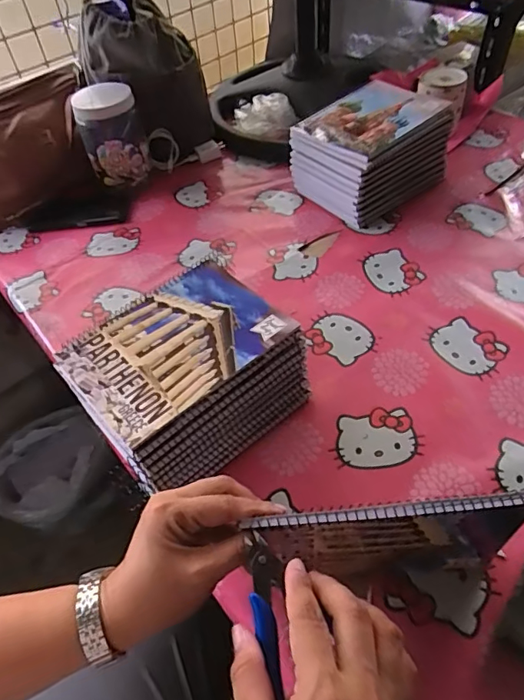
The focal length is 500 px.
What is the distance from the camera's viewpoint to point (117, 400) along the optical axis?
45.2cm

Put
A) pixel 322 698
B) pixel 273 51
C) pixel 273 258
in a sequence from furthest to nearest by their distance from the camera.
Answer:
pixel 273 51, pixel 273 258, pixel 322 698

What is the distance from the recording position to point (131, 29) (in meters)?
0.767

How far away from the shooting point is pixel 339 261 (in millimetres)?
707

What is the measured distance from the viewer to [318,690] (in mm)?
243

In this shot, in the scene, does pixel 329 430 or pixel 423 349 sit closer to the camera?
pixel 329 430

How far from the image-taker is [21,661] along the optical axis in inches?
12.02

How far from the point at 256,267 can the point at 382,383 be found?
10.20 inches

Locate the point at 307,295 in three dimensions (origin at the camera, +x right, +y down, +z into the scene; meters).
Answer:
(0.062, -0.073, 0.671)

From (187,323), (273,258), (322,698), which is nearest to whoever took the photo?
(322,698)

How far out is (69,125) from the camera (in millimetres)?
825

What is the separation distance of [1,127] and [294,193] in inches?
18.61

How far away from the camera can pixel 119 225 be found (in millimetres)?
810

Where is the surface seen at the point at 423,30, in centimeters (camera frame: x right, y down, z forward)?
(45.5, -89.9, 140.2)

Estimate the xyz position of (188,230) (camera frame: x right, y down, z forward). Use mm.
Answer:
(-116, -190, 790)

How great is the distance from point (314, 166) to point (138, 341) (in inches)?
16.65

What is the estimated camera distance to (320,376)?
582mm

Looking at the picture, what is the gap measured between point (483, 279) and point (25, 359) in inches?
35.31

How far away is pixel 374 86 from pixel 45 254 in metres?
0.587

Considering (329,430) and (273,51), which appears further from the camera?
(273,51)

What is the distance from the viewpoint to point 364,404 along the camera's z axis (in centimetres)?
55.3

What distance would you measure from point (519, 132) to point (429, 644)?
0.838 m

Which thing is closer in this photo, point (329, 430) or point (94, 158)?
point (329, 430)
